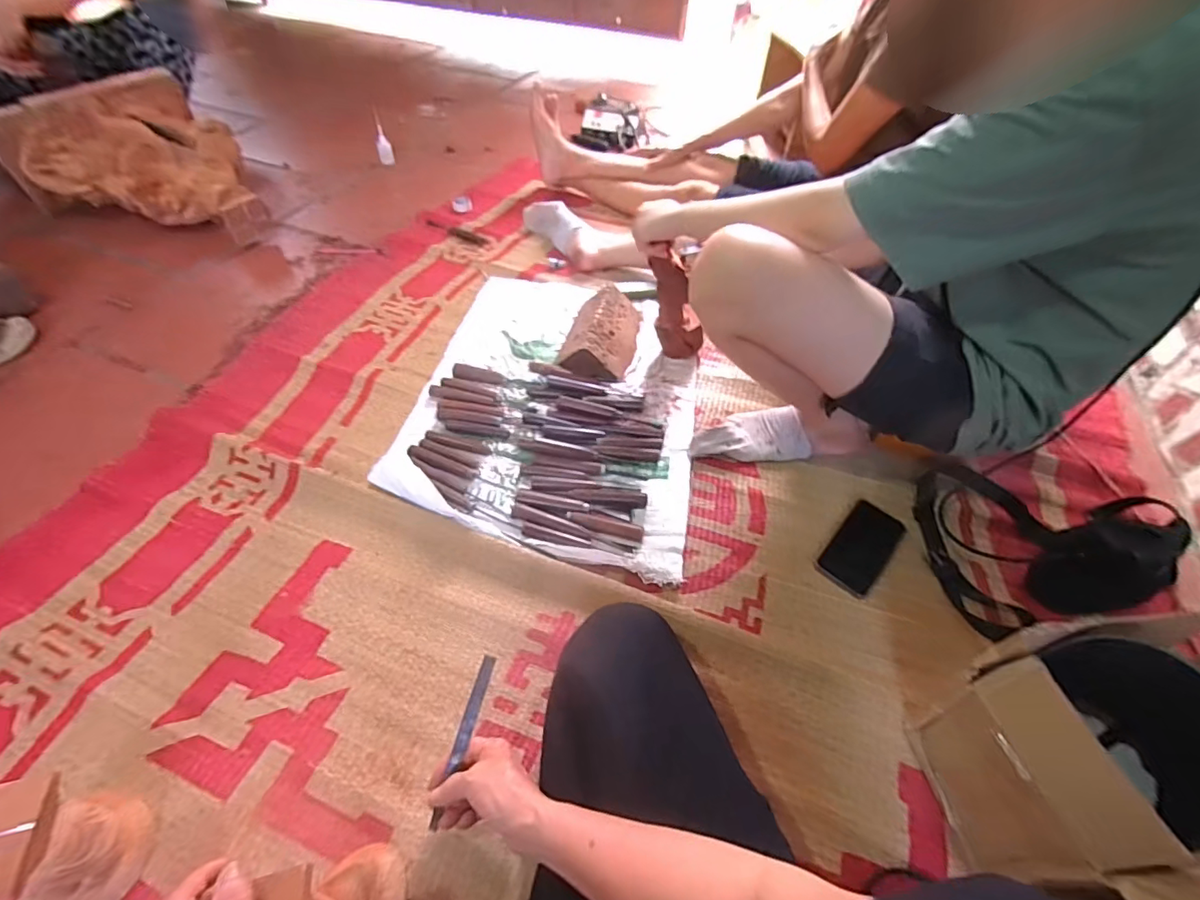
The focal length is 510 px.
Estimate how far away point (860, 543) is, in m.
0.739
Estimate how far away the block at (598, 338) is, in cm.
98.6
